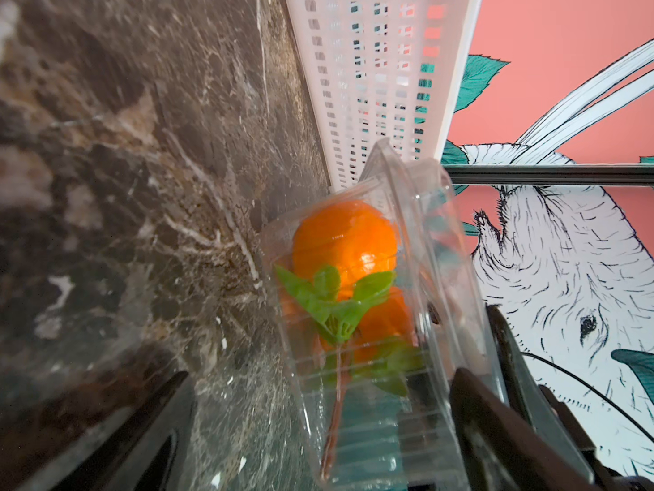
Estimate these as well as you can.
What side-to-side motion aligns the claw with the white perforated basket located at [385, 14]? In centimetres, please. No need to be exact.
Something like 4 centimetres right.
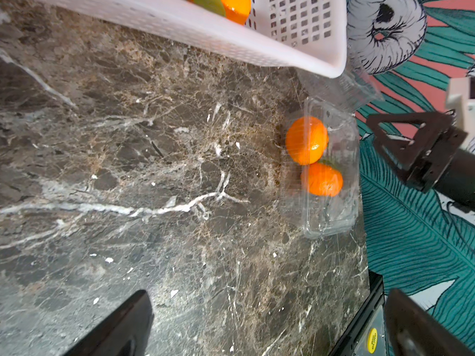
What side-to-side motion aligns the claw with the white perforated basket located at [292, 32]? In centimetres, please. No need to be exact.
Something like 3 centimetres right.
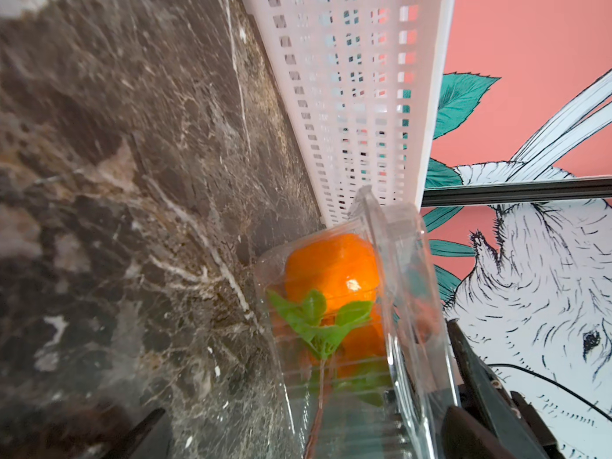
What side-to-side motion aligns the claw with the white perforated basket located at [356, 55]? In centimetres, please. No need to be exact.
Something like 3 centimetres right.
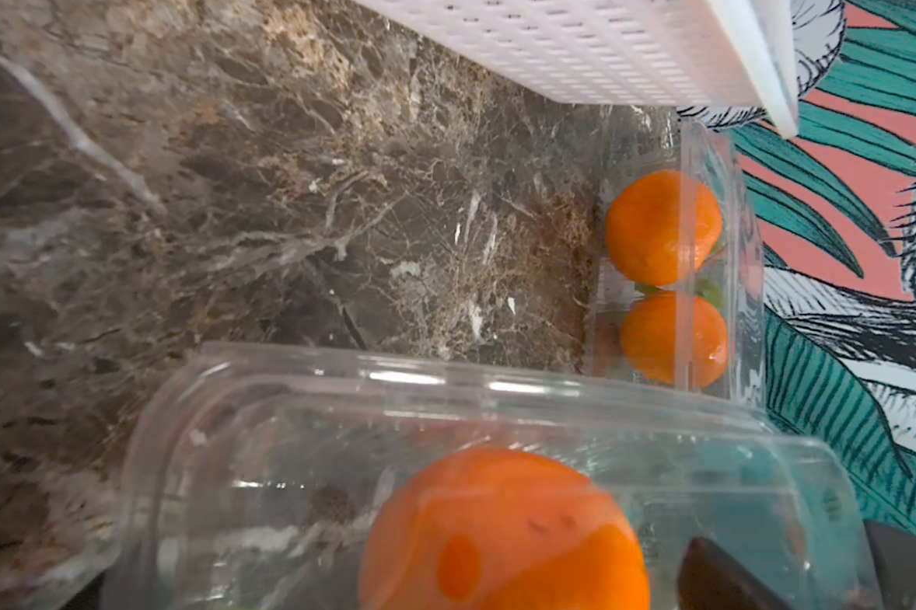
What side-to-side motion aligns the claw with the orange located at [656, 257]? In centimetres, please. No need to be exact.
Something like 13 centimetres right.
